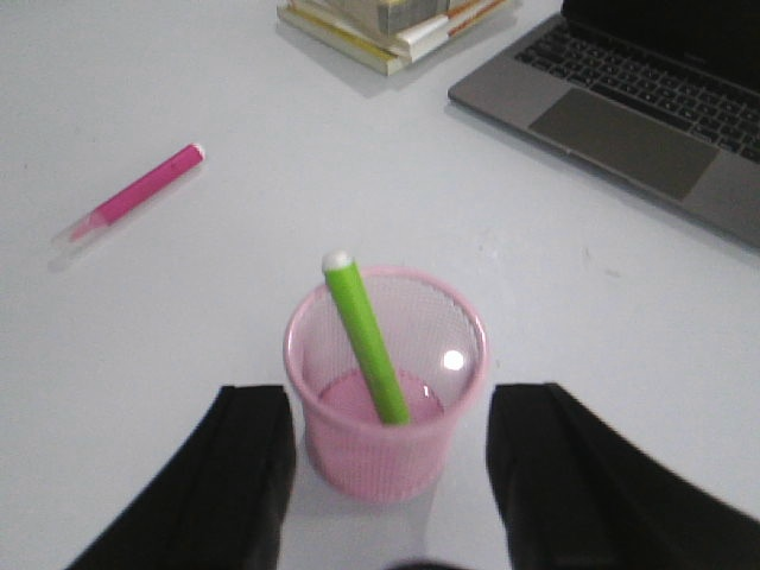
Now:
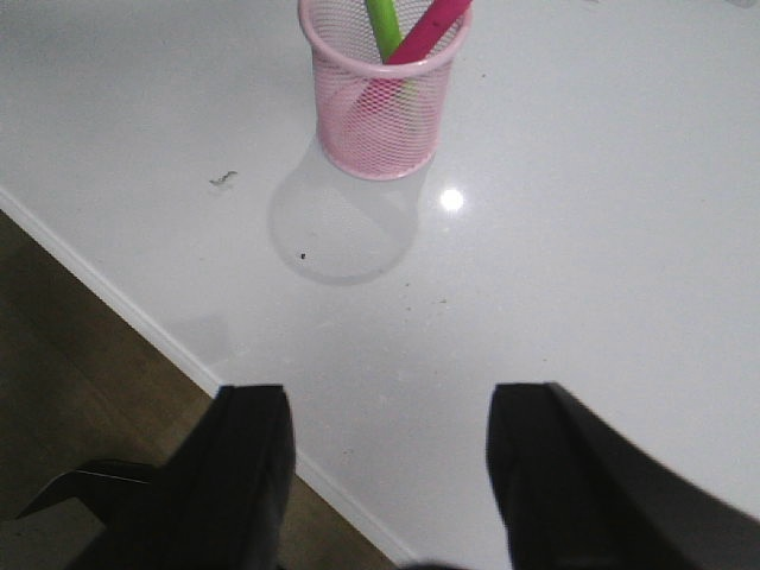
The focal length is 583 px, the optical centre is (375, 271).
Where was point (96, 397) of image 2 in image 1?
out of view
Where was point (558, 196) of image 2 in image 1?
hidden
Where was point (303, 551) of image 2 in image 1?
out of view
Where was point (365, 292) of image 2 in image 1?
out of view
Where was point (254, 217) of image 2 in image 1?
hidden
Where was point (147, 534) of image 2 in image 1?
on the gripper
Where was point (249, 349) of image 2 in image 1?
out of view
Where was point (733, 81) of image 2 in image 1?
out of view
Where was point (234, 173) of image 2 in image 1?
hidden
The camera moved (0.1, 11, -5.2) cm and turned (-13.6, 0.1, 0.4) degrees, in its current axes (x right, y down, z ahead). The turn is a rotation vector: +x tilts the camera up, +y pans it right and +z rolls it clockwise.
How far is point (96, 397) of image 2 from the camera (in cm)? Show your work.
In image 1: out of view, so can't triangulate
Depth ≈ 102.4 cm
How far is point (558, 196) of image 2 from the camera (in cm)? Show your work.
In image 1: hidden, so can't triangulate
Depth ≈ 37.9 cm
